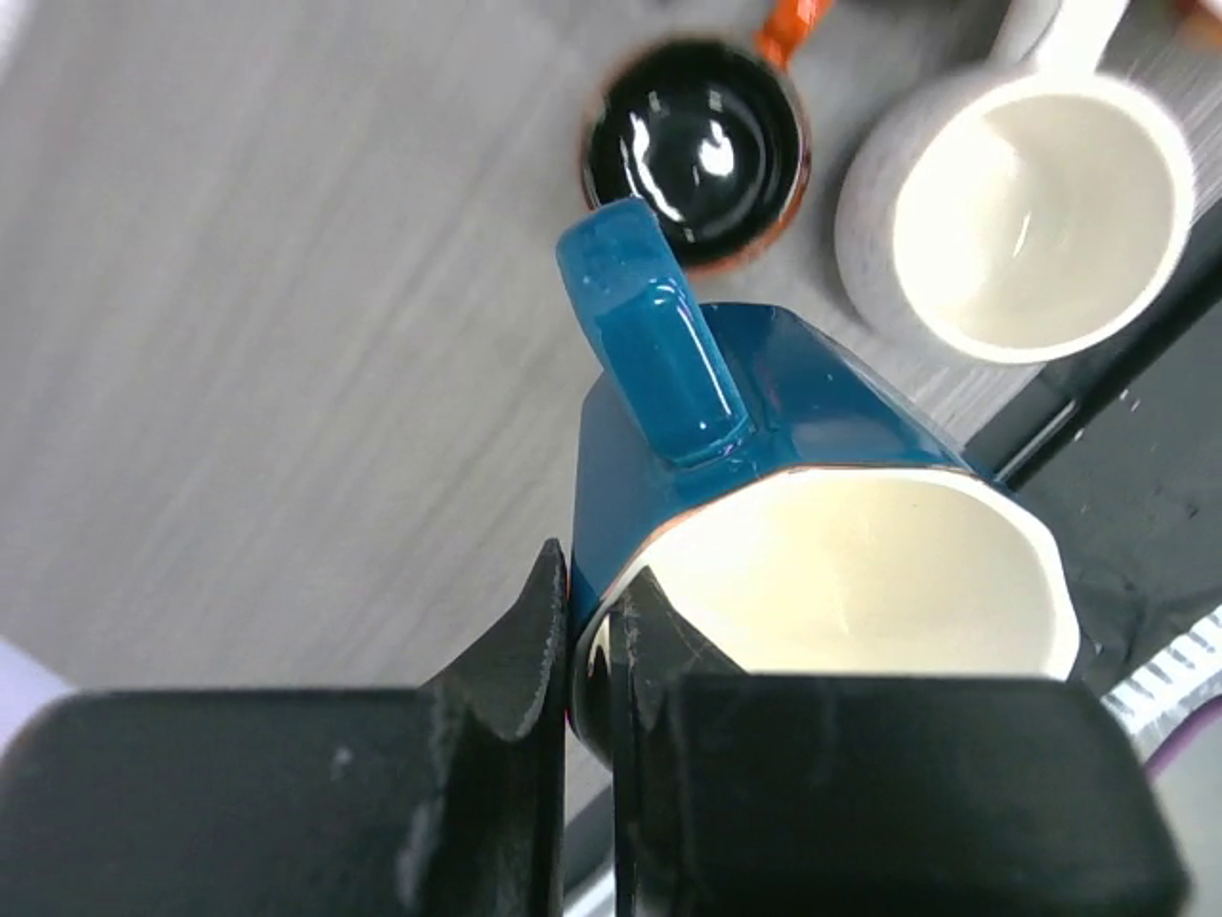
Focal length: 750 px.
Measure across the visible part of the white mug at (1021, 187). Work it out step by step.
Physical size: about 9.2 cm
Opposite edges: (929, 86), (1137, 316)
Size in the image = sqrt((1137 - 929)^2 + (316 - 86)^2) = 310 px
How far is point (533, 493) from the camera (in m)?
0.351
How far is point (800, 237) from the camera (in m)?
0.299
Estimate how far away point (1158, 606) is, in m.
0.323
